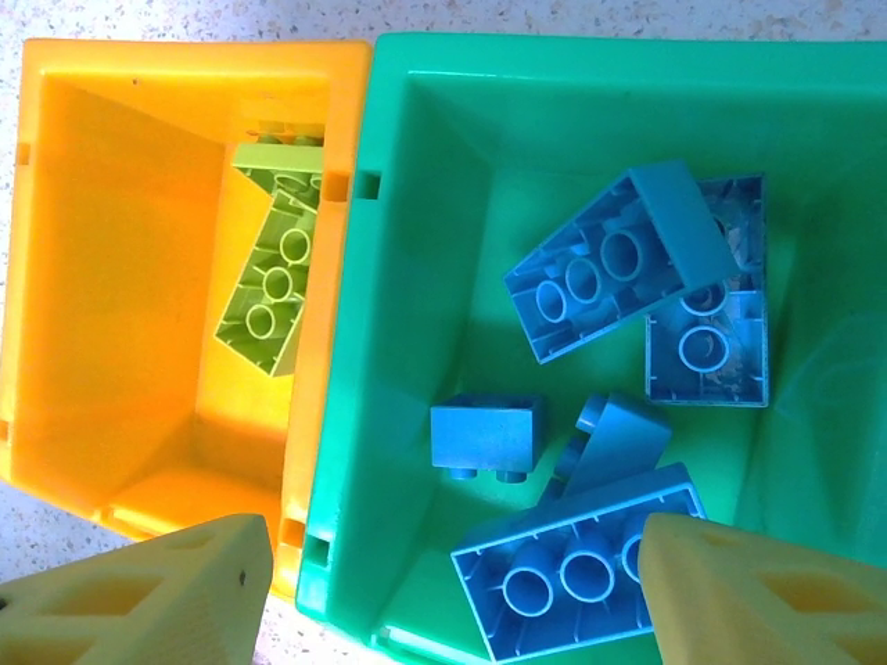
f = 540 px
Is a right pan the correct fix for the yellow-orange bin at [83, 208] being off-centre? no
Splitting the photo down the middle, which half would be wrong to throw away if the part of the yellow-orange bin at [83, 208] is needed, right or left? left
